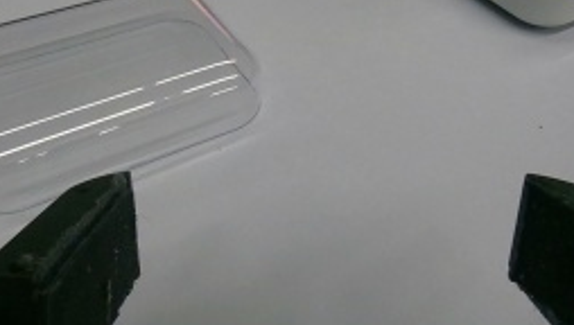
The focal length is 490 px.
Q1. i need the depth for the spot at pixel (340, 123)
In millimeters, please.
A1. about 225 mm

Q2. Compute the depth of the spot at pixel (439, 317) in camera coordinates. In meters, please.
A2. about 0.165 m

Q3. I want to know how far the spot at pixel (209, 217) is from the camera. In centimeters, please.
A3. about 18.9 cm

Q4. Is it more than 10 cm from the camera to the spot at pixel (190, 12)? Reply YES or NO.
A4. YES

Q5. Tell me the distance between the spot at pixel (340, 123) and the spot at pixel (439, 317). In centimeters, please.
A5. about 9.6 cm

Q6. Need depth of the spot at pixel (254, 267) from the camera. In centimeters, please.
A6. about 17.5 cm

